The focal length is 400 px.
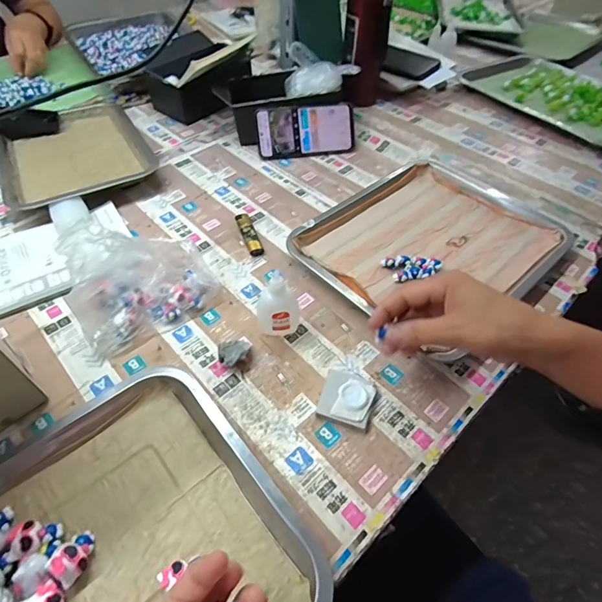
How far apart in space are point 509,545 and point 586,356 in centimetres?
83.6

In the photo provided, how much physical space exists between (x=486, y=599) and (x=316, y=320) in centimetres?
36.0

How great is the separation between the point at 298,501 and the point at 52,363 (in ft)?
0.94

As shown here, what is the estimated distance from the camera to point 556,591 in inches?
33.83

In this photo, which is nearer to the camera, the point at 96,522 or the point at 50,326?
the point at 96,522

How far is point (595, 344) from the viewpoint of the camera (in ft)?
0.99

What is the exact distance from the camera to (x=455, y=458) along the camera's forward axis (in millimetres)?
1004

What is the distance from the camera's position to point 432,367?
0.43 m

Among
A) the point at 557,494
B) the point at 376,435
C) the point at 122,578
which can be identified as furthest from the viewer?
the point at 557,494

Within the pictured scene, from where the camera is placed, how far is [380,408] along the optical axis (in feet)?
1.31

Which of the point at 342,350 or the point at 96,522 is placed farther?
the point at 342,350

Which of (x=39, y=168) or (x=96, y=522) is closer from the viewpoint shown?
(x=96, y=522)

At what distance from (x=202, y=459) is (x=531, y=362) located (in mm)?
288

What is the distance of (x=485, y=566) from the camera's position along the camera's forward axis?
451 mm

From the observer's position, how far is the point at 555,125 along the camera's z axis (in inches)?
25.59

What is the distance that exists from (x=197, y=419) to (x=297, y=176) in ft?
1.37

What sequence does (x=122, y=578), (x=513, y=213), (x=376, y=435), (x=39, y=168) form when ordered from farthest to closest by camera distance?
(x=39, y=168) > (x=513, y=213) > (x=376, y=435) > (x=122, y=578)

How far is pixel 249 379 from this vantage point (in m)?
0.41

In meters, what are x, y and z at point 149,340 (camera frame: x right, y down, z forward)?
(-0.166, 0.043, 0.445)

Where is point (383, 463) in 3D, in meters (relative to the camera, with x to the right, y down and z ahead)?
(0.074, 0.146, 0.364)

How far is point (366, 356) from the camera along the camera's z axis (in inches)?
17.25

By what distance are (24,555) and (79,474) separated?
0.213 feet

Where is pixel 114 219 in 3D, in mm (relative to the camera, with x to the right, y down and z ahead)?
(-257, -112, 556)
